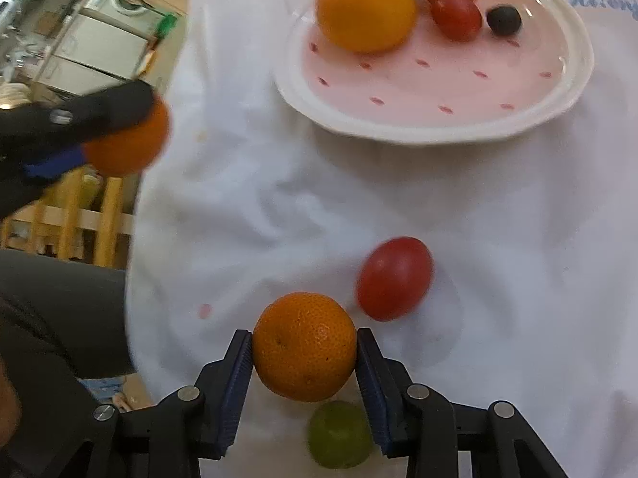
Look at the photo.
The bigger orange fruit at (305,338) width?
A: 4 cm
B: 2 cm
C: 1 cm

A: 4 cm

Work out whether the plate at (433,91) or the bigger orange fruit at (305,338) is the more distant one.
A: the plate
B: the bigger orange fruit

A: the plate

